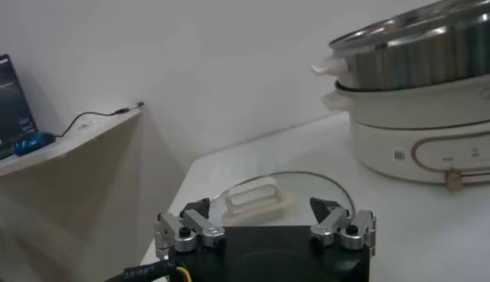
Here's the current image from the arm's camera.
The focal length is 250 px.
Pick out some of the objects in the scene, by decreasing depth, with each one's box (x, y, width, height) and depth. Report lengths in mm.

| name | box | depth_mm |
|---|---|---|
| laptop | [0, 54, 38, 105] | 737 |
| blue computer mouse | [12, 132, 45, 24] | 531 |
| white electric cooker | [312, 0, 178, 189] | 300 |
| stainless steel steamer pot | [312, 0, 178, 91] | 266 |

